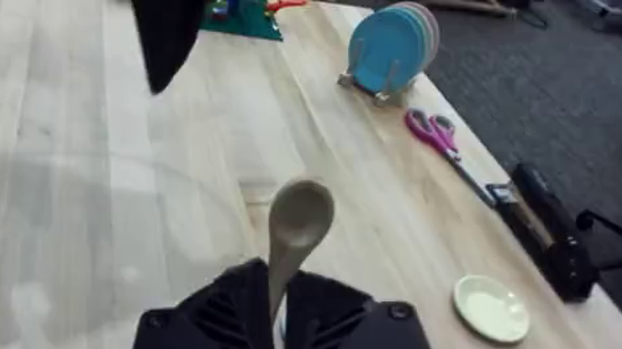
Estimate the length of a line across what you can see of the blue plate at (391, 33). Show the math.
True size ≈ 11.6 cm
Opposite edges: (348, 53), (424, 47)
Size in the image = sqrt((424 - 348)^2 + (53 - 47)^2) = 76 px
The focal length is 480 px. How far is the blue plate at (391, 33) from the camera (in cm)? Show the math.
Distance from the camera = focal length * true size / size in the image = 480 * 11.6 / 76 = 73.3 cm
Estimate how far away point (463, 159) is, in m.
0.691
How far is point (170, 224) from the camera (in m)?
0.479
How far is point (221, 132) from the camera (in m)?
0.604
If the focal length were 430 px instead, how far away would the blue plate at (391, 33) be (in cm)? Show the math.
Distance from the camera = focal length * true size / size in the image = 430 * 11.6 / 76 = 65.6 cm
